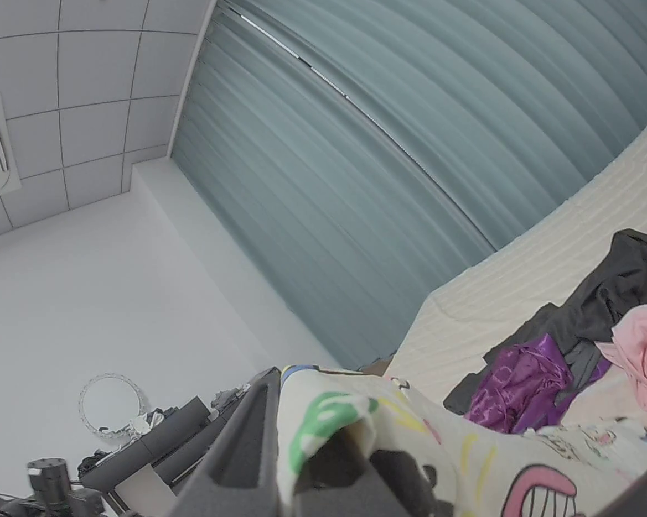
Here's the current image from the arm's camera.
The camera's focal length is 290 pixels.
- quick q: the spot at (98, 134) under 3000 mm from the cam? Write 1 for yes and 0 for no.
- 1
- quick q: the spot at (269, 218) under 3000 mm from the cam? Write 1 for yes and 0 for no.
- 1
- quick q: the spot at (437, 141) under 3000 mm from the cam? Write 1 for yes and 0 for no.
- 1
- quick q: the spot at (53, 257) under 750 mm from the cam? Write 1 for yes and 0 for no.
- 0
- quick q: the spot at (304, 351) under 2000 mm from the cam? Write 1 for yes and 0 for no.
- 0
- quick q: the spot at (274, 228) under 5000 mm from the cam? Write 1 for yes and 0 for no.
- 1
